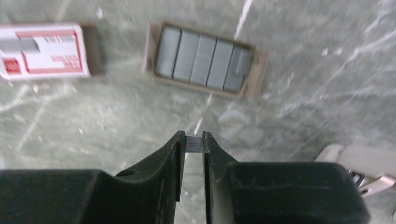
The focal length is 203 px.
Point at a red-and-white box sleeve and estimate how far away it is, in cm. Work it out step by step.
Position in the image: (44, 50)
Endpoints: (43, 24), (45, 78)
Span in the image = √((45 − 43)² + (78 − 24)²) = 54 px
Actual span ≈ 3.7 cm
Distance from the camera = focal length × actual span / span in the image = 203 × 3.7 / 54 = 13.9 cm
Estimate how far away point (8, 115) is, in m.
0.17
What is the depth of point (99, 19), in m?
0.15
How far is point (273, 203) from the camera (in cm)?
3.1
